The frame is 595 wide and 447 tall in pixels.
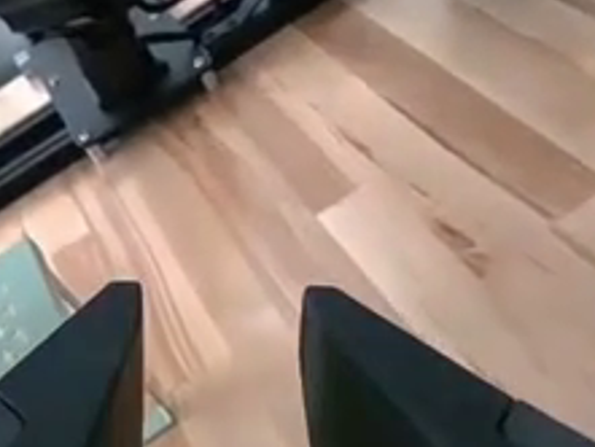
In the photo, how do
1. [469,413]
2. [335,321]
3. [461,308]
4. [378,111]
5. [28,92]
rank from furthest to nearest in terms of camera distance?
[28,92] → [378,111] → [461,308] → [335,321] → [469,413]

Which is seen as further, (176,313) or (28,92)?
(28,92)

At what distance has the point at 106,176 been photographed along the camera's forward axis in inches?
26.84

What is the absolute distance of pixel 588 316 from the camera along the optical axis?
1.496 ft

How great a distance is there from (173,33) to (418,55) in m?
0.197

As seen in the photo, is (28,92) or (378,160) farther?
(28,92)

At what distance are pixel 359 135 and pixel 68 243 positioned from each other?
0.747 ft

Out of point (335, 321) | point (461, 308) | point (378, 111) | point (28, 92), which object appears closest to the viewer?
point (335, 321)

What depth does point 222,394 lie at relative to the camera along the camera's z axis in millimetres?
499

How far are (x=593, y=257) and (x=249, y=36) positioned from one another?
0.350 meters

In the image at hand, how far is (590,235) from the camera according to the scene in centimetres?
48.7

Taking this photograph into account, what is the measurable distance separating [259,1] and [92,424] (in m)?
0.671

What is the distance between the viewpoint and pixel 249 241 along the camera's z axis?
1.880 feet

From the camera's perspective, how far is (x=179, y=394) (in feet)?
1.670

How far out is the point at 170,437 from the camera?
490mm

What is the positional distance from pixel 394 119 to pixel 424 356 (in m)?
0.523

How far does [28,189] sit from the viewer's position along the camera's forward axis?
2.307ft

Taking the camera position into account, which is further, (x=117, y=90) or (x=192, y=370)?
(x=117, y=90)

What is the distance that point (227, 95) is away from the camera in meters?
0.692

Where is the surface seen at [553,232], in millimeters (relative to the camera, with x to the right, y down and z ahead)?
(134, 4, 496)

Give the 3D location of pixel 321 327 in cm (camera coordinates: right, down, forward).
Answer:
(0.2, 1.1, 9.8)

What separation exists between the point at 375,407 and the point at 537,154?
1.557ft

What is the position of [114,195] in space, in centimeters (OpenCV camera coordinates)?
(-14.2, -2.2, 66.0)
